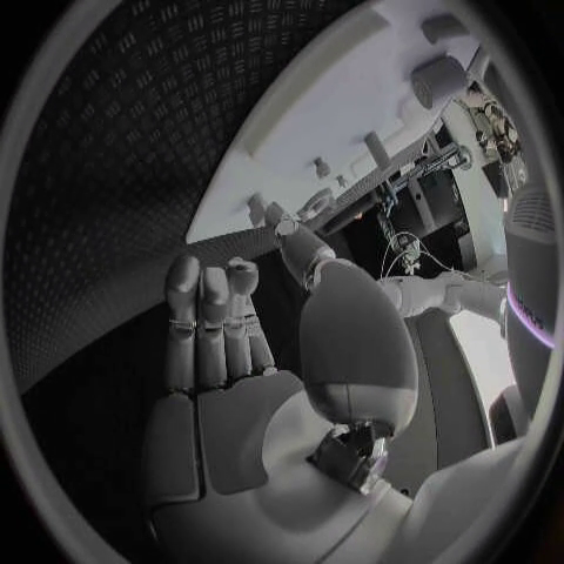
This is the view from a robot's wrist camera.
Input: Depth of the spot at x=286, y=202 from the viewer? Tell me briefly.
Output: From the lens, the spot at x=286, y=202 is about 23.0 cm away.
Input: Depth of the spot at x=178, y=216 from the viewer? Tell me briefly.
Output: From the lens, the spot at x=178, y=216 is about 11.7 cm away.
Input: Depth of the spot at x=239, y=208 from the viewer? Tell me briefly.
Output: From the lens, the spot at x=239, y=208 is about 16.3 cm away.
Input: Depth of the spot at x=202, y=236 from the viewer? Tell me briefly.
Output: From the lens, the spot at x=202, y=236 is about 16.4 cm away.
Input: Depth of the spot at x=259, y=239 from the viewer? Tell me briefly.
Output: From the lens, the spot at x=259, y=239 is about 34.1 cm away.
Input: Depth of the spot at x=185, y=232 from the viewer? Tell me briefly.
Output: From the lens, the spot at x=185, y=232 is about 14.3 cm away.
